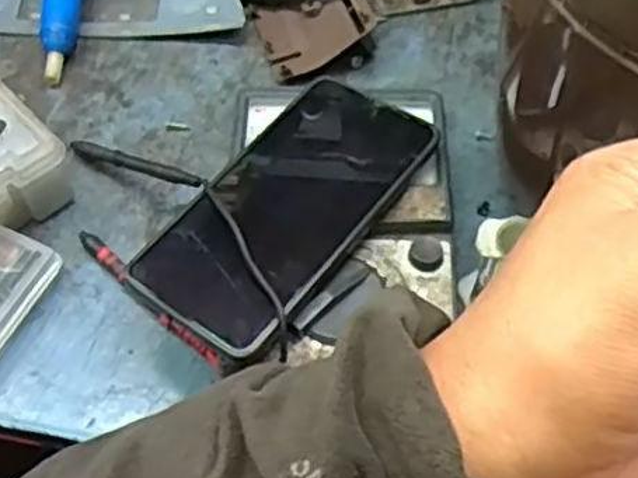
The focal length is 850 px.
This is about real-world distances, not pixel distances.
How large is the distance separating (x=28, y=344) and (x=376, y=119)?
0.216m

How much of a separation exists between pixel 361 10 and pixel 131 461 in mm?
362

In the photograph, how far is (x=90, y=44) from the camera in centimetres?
55.7

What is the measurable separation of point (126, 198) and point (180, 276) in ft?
0.397

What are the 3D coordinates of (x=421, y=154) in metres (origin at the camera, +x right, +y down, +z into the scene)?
(0.051, -0.042, 0.430)

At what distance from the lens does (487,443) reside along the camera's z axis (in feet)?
0.696

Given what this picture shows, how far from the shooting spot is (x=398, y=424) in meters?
0.206

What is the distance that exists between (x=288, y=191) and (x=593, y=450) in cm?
21.9

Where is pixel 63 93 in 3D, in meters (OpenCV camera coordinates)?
(-0.166, -0.095, 0.533)

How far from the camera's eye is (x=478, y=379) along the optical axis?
0.215 meters

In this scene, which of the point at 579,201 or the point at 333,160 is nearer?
the point at 579,201

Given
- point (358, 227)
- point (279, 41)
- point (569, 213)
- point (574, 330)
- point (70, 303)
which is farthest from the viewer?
point (279, 41)

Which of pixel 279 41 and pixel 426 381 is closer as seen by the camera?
pixel 426 381

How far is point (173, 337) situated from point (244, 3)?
0.251 m

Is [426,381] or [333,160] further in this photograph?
[333,160]

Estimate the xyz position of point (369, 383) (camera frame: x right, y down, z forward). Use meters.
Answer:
(0.012, 0.036, 0.220)

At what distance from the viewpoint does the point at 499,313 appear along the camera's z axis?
22.3 cm

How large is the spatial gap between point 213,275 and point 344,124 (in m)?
0.110

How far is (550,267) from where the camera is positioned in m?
0.222

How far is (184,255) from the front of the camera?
0.391m

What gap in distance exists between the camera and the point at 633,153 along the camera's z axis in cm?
24.5

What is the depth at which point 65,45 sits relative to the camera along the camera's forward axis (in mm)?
539

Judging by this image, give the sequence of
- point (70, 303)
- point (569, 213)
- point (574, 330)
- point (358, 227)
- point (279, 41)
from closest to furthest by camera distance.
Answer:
point (574, 330) < point (569, 213) < point (358, 227) < point (70, 303) < point (279, 41)
